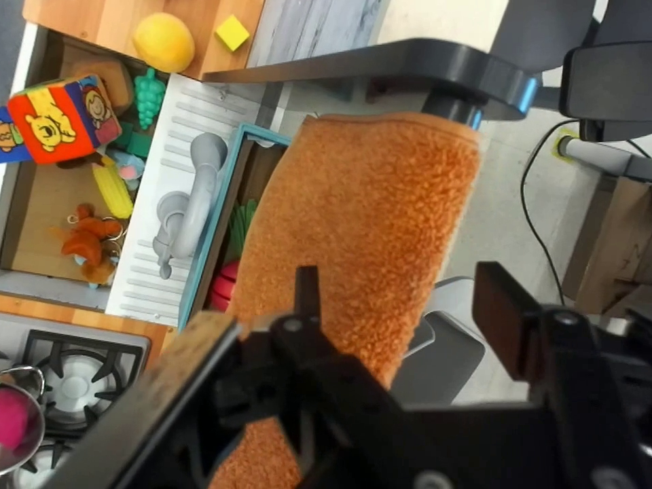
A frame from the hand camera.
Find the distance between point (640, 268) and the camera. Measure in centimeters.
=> Estimated at 140.7 centimeters.
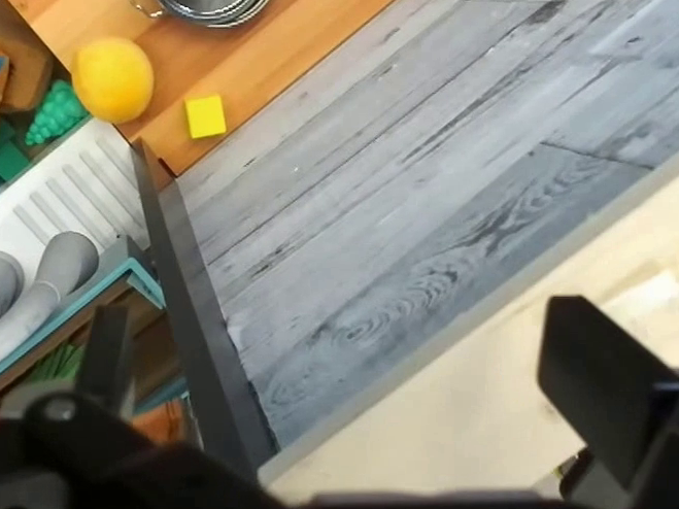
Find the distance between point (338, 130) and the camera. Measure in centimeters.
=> Estimated at 44.8 centimeters.
